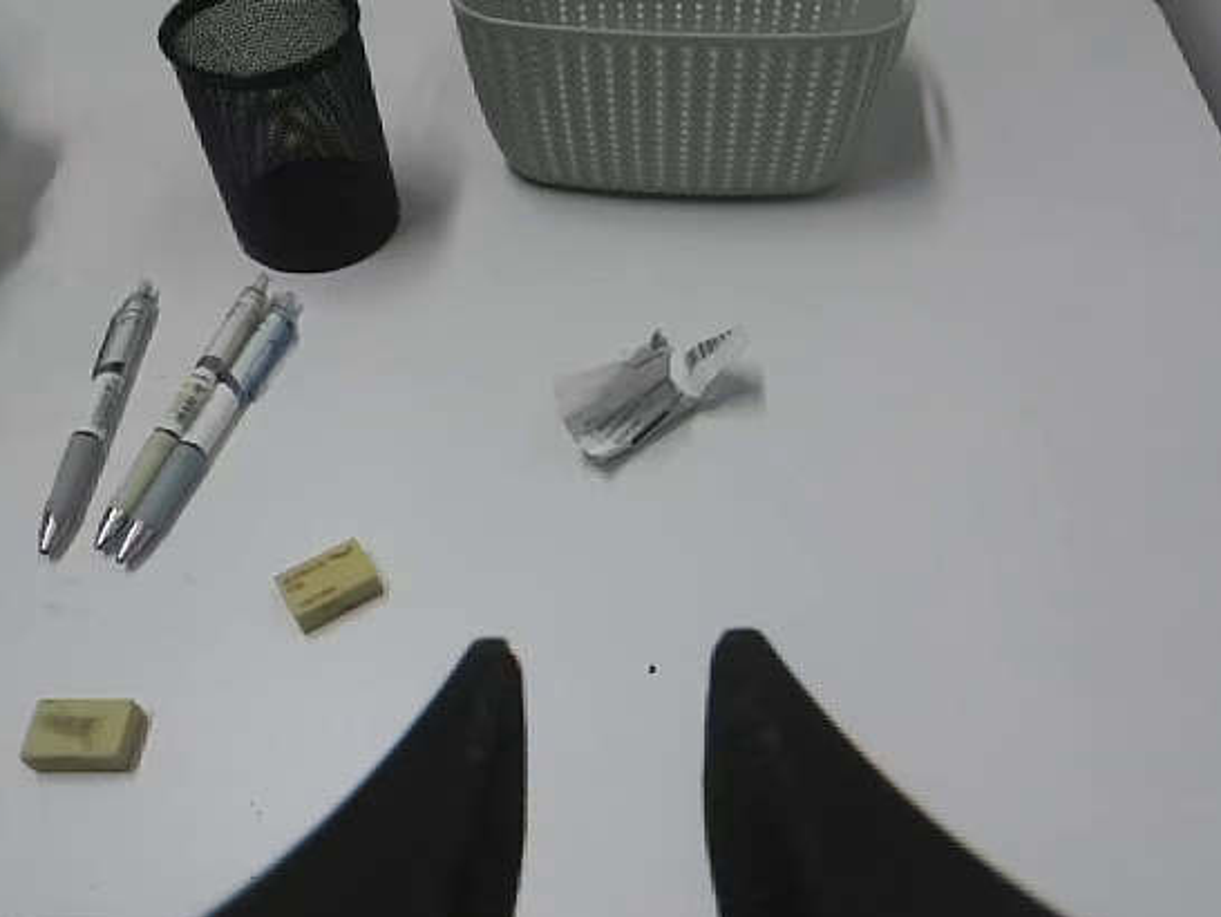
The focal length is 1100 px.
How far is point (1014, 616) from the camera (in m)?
0.38
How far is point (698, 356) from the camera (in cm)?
43.8
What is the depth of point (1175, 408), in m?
0.43
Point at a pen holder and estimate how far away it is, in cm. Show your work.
Location: (276, 83)
Edges: (204, 146), (377, 110)
Size in the image = √((377 − 204)² + (146 − 110)²) = 177 px
True size ≈ 7.1 cm
Depth = focal length × true size / size in the image = 1100 × 7.1 / 177 = 44.1 cm
